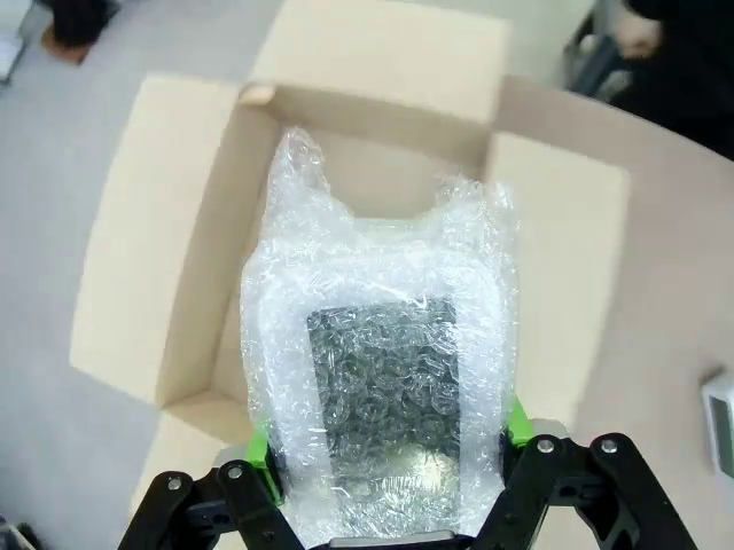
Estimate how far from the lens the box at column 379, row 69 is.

0.349 metres

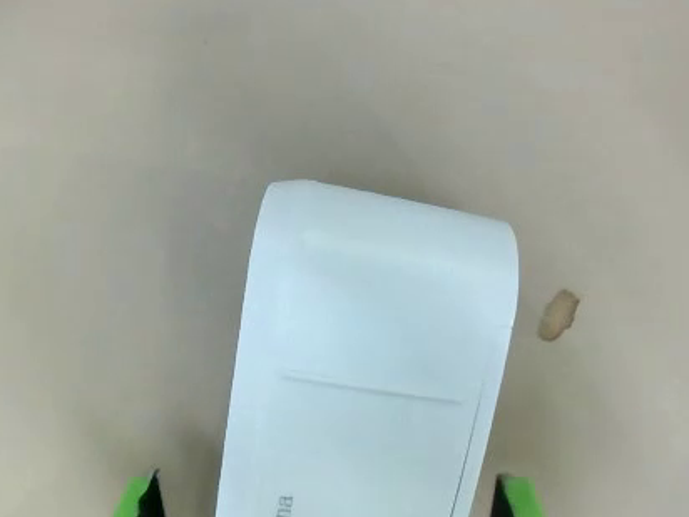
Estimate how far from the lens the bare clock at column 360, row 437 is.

0.101 metres

